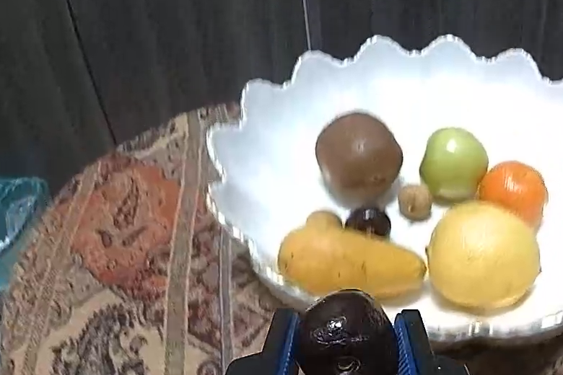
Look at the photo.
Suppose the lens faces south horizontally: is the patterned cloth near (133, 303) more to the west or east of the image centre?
East.
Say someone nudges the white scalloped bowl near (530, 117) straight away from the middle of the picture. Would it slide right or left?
Right.
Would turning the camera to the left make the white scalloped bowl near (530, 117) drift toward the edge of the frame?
Yes.
